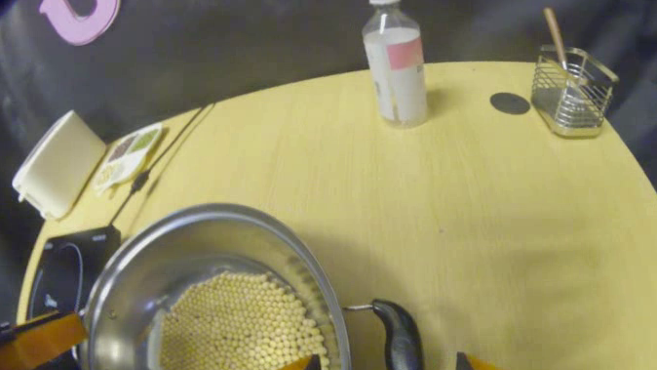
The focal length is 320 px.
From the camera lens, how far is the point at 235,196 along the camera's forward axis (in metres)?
0.39

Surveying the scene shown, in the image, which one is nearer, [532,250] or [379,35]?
[532,250]

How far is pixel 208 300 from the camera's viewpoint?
0.897ft

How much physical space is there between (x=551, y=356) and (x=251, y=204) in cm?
36.0

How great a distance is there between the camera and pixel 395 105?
1.213ft

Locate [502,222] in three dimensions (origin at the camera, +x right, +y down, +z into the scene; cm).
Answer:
(16.4, 3.6, 26.1)

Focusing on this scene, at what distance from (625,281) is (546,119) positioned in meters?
0.25

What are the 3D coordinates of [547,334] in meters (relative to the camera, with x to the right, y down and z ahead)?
(0.172, 0.131, 0.175)

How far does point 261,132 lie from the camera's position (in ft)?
1.56

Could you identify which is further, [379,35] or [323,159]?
[323,159]

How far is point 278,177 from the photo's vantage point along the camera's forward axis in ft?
1.28

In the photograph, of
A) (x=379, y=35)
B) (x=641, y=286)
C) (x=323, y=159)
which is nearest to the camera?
(x=641, y=286)

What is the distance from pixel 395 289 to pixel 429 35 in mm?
453

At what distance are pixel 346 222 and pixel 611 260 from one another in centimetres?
27.3

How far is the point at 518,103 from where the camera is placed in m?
0.38

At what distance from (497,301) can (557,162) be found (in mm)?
206

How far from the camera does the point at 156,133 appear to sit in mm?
557

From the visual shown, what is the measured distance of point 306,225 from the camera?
0.32 meters

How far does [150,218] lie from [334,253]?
0.991 feet

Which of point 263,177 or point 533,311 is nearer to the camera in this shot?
point 533,311

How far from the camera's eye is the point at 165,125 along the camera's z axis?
2.001 ft

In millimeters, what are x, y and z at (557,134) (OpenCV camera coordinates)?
(285, -89, 320)

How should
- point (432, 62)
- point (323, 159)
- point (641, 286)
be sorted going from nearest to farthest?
point (641, 286) < point (323, 159) < point (432, 62)
